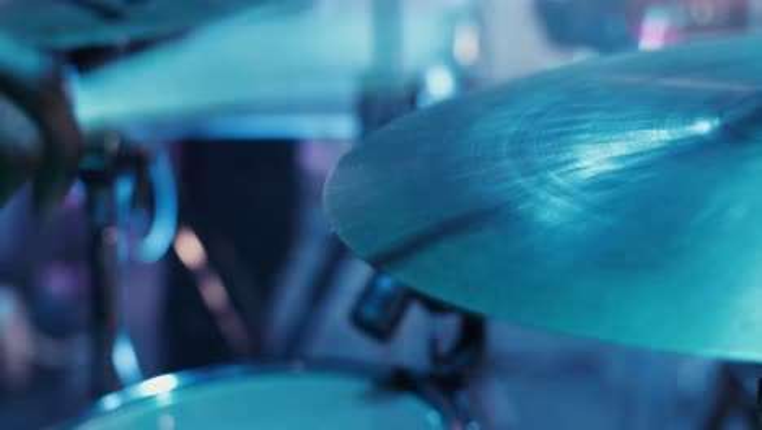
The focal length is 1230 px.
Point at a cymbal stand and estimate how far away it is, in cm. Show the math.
Location: (103, 254)
Opposite edges: (96, 398), (106, 134)
Span in the image = √((106 − 96)² + (398 − 134)²) = 264 px
True span ≈ 26.0 cm
Depth = focal length × true span ÷ span in the image = 1230 × 26.0 ÷ 264 = 121.1 cm
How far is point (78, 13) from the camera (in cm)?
112.1
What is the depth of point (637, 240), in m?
0.776
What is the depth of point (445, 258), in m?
0.784
